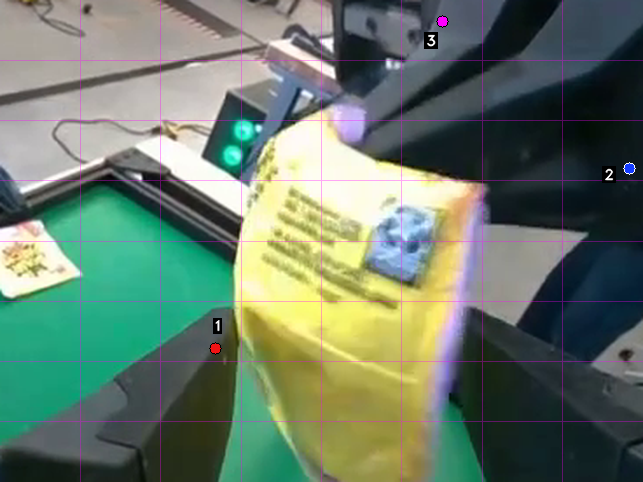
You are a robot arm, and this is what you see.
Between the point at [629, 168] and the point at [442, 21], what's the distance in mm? about 56 millimeters
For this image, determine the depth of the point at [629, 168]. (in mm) about 132 millimeters
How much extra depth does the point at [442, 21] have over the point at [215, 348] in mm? about 57 millimeters
